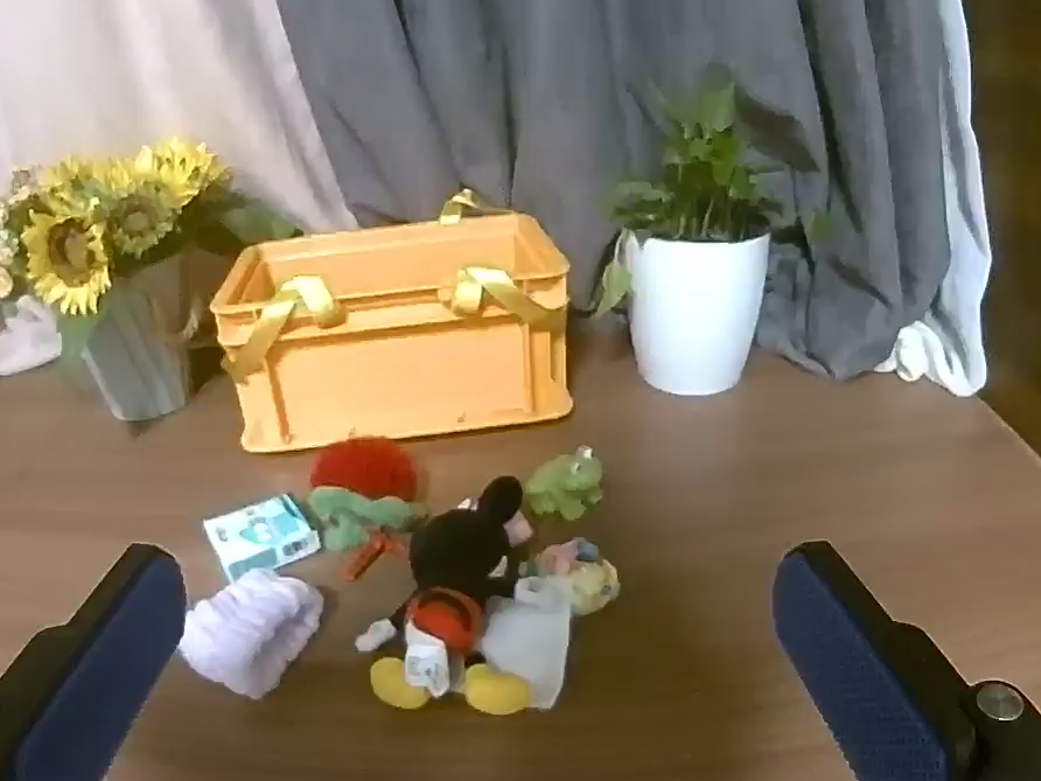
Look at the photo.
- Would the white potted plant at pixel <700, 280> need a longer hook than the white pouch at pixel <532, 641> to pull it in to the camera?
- Yes
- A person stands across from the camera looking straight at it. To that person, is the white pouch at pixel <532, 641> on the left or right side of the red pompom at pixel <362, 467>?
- Left
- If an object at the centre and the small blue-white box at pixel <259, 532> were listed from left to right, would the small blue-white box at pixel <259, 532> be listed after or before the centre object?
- Before
